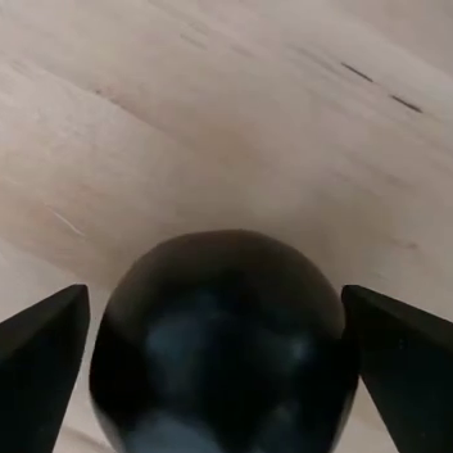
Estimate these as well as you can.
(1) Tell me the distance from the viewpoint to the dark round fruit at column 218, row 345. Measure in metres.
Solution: 0.079 metres
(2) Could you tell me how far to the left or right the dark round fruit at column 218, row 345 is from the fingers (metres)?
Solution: Left by 0.003 metres
